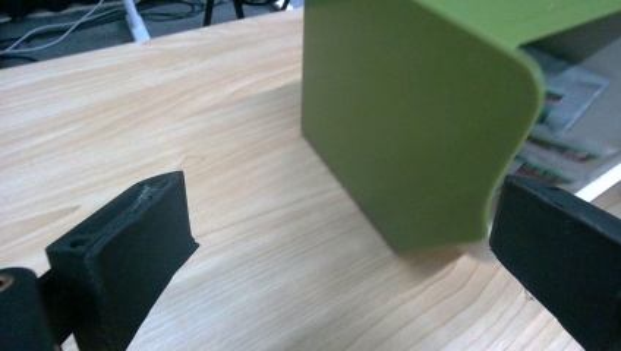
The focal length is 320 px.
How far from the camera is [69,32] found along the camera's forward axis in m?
1.534

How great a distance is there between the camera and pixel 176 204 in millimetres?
85

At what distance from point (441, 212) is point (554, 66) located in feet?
0.415

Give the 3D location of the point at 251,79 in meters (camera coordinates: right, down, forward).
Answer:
(-0.055, -0.089, 0.293)

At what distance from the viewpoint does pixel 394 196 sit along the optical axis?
0.165 metres

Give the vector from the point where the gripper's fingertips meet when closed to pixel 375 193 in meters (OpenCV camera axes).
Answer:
(0.027, 0.003, 0.067)

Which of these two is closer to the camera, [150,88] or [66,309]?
[66,309]

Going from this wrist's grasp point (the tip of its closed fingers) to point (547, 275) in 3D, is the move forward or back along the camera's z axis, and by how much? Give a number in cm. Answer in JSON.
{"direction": "back", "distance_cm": 4.9}

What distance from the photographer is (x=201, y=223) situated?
7.71 inches

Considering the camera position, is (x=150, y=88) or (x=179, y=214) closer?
(x=179, y=214)

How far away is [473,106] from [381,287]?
0.111m

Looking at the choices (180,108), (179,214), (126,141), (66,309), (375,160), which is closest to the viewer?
(66,309)

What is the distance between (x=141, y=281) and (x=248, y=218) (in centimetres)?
12.8

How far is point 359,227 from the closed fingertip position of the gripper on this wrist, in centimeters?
9.1

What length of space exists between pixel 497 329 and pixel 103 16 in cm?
204.6

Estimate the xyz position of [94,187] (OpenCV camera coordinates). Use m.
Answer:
(-0.143, 0.008, 0.209)

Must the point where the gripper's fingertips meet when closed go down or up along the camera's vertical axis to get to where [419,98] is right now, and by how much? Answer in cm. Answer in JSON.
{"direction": "up", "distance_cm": 3.8}

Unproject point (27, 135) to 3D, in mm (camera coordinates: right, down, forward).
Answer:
(-212, -30, 236)

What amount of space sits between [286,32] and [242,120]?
0.494ft

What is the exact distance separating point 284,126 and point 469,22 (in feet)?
0.557

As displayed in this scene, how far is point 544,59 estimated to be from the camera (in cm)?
18.8

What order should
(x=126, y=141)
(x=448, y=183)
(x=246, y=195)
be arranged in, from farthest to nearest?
(x=126, y=141)
(x=246, y=195)
(x=448, y=183)

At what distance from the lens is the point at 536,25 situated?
0.331 feet

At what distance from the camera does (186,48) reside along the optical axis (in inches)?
12.65

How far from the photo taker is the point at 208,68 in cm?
30.2

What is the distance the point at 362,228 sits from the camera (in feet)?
0.649

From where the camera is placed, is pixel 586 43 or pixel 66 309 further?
pixel 586 43
